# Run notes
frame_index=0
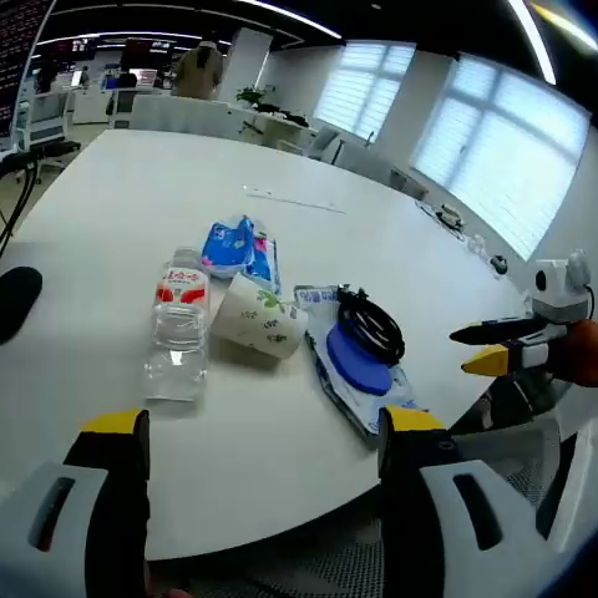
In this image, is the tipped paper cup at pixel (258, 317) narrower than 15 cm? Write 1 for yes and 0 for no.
1
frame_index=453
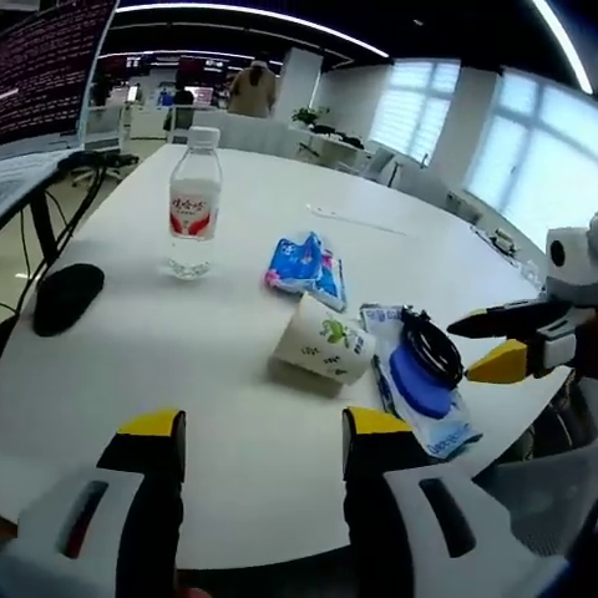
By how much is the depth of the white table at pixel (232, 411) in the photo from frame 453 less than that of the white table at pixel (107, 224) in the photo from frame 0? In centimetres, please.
13.8
